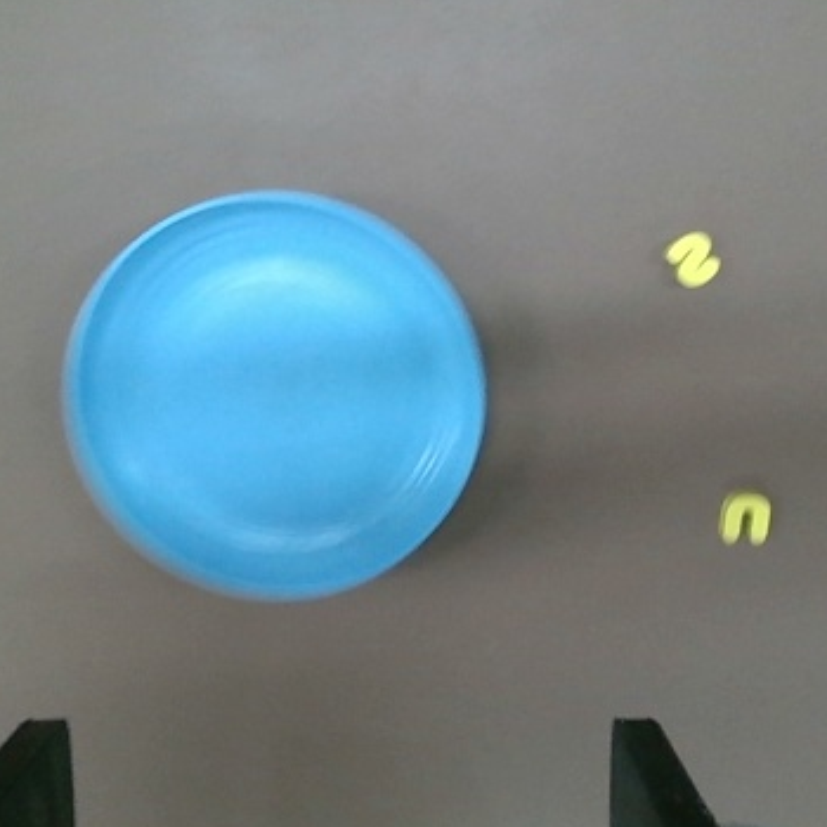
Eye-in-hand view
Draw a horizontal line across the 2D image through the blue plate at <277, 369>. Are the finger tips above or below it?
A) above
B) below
B)
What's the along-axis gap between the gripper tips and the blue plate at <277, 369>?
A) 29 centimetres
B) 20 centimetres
A)
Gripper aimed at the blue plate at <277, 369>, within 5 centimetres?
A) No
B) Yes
A)
